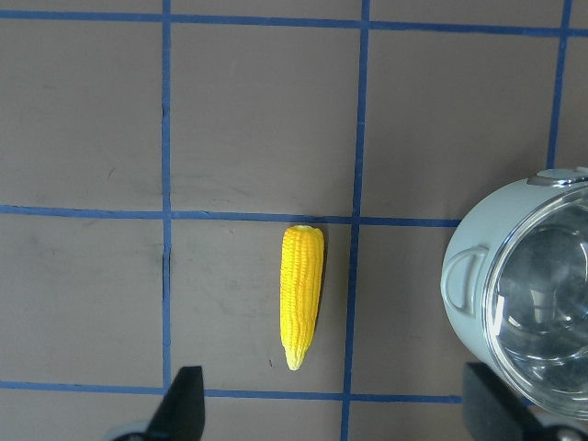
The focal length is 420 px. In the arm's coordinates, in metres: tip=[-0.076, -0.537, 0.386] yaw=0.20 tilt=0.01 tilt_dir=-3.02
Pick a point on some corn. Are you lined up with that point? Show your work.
Corn: pixel (303, 245)
Where the gripper would land: (309, 240)
Offset right in the image ≈ -0.006 m
Offset up in the image ≈ -0.007 m
Image right, in the arm's axes = (cos(yaw), sin(yaw)) = (cos(0.20), sin(0.20)) = (0.980, 0.199)
Image up, in the arm's axes = (-sin(yaw), cos(yaw)) = (-0.199, 0.980)
Move = offset right * image right + offset up * image up = -0.006 * (0.980, 0.199) + (-0.007) * (-0.199, 0.980) = (-0.004, -0.008) m
Goal = tip + move = (-0.076, -0.537) + (-0.004, -0.008) = (-0.080, -0.545) m
Length of the move = sqrt((-0.004)^2 + (-0.008)^2) = 0.009 m
Lined up (within 0.02 m)? 0.009 < 0.02, so yes
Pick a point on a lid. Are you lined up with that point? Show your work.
Lid: pixel (536, 294)
Where the gripper would land: (309, 240)
Offset right in the image ≈ 0.269 m
Offset up in the image ≈ -0.068 m
Image right, in the arm's axes = (cos(yaw), sin(yaw)) = (cos(0.20), sin(0.20)) = (0.980, 0.199)
Image up, in the arm's axes = (-sin(yaw), cos(yaw)) = (-0.199, 0.980)
Move = offset right * image right + offset up * image up = 0.269 * (0.980, 0.199) + (-0.068) * (-0.199, 0.980) = (0.277, -0.013) m
Goal = tip + move = (-0.076, -0.537) + (0.277, -0.013) = (0.201, -0.550) m
Length of the move = sqrt(0.277^2 + (-0.013)^2) = 0.277 m
Lined up (within 0.02 m)? 0.277 >= 0.02, so no
